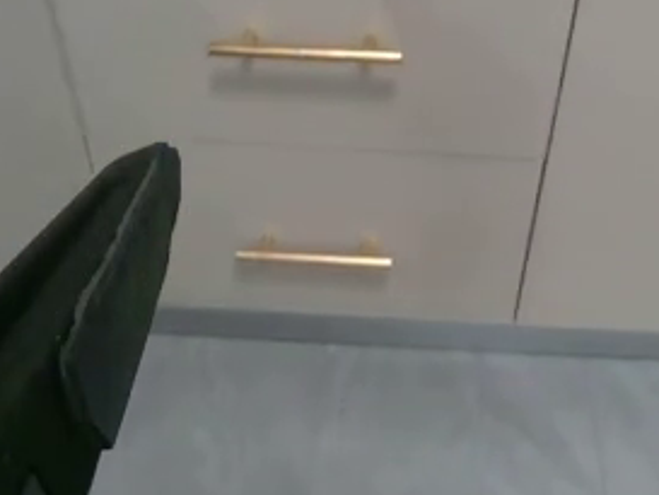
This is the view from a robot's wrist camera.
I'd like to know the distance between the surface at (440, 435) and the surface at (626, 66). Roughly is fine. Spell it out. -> forty-five centimetres
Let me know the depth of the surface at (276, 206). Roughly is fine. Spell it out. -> seventy-eight centimetres
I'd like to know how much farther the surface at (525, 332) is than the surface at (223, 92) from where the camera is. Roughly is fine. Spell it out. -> twenty-five centimetres
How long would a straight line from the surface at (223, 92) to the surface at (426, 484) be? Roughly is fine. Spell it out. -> forty-five centimetres
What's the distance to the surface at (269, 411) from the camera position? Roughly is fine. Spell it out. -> ninety centimetres
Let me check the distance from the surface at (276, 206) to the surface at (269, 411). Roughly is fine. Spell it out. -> twenty-five centimetres
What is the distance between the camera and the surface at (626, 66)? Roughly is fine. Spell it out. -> sixty-three centimetres
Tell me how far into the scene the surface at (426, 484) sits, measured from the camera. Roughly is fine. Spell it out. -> eighty-three centimetres
